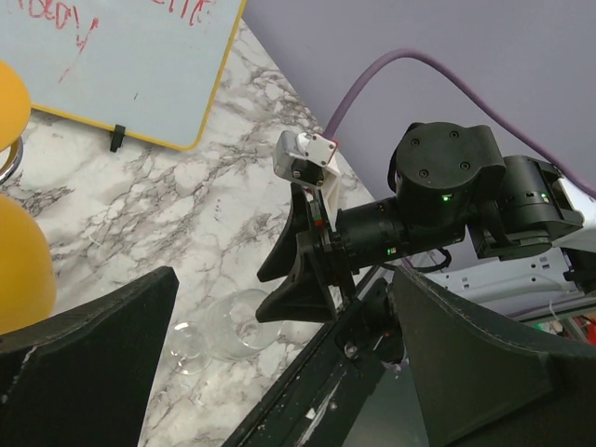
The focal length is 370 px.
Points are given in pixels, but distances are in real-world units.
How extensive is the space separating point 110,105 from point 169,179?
129 millimetres

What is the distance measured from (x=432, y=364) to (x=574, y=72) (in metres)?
0.695

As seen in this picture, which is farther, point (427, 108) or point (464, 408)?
point (427, 108)

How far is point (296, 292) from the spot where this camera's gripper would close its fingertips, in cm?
18.3

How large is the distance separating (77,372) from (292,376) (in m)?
0.506

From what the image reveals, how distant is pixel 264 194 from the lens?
66.9 cm

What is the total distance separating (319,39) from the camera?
2.661ft

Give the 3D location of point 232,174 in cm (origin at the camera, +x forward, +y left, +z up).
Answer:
(64.2, 12.1, 9.4)

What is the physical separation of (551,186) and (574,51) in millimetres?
420

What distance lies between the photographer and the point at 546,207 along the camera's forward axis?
0.292 meters

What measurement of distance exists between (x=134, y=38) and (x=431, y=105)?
0.553 m

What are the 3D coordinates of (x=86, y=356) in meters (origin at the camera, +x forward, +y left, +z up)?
(0.087, 0.052, -0.031)

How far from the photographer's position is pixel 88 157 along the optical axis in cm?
50.2

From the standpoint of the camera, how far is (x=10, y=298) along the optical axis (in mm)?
195

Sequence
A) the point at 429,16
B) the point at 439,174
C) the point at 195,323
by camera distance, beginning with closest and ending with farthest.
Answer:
the point at 439,174, the point at 195,323, the point at 429,16

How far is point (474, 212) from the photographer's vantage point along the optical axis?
292 millimetres

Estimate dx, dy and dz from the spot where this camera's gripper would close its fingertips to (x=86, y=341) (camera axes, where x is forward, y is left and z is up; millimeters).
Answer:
(-63, 45, -8)

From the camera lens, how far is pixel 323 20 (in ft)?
2.588

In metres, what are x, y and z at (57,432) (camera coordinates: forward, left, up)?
(0.077, 0.052, -0.044)

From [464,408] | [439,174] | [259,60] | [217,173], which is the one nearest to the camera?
[464,408]

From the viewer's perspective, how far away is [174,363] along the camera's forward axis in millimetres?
458

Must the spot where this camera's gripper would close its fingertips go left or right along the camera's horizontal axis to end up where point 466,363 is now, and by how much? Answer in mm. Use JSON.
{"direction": "right", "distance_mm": 46}

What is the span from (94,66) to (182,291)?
1.041 feet

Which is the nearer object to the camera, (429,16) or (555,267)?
(555,267)

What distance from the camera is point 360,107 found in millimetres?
824

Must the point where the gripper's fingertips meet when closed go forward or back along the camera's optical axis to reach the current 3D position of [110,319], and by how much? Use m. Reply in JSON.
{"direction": "back", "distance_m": 0.052}
